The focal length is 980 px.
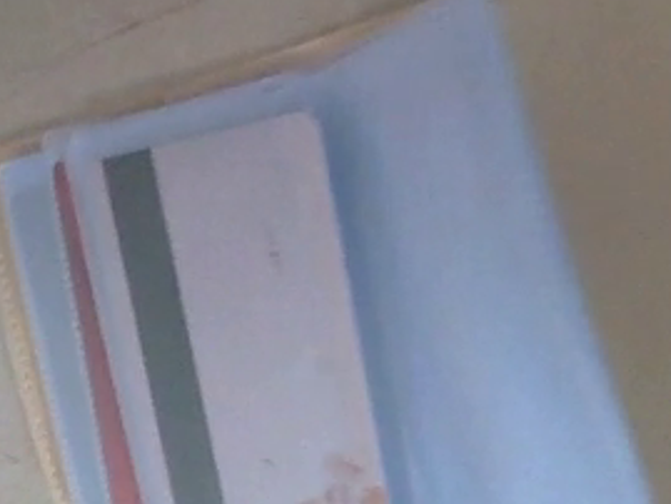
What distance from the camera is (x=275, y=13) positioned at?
17.6 centimetres

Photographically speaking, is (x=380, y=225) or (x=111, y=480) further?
(x=111, y=480)

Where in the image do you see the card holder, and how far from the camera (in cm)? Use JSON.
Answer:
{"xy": [634, 308], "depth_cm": 14.9}

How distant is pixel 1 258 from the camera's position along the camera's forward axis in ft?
0.76

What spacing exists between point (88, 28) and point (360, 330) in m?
0.09

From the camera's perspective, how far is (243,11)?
0.18 metres

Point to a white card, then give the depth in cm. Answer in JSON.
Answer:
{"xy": [258, 335], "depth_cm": 17.7}

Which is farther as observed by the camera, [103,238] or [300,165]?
[103,238]

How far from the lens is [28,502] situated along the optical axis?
0.24 meters

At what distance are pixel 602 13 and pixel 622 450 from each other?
0.218 ft

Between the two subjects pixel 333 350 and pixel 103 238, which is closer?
pixel 333 350

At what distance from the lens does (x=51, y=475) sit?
0.769 ft

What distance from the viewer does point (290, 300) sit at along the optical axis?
0.17 meters

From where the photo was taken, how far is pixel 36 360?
230mm

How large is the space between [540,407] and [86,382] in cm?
10.7

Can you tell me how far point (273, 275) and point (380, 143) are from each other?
30 mm

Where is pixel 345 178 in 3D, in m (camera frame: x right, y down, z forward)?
(0.002, -0.012, 0.167)

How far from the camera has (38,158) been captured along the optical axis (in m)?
0.22

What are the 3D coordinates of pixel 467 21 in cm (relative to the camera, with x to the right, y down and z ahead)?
(2.1, -3.6, 15.7)
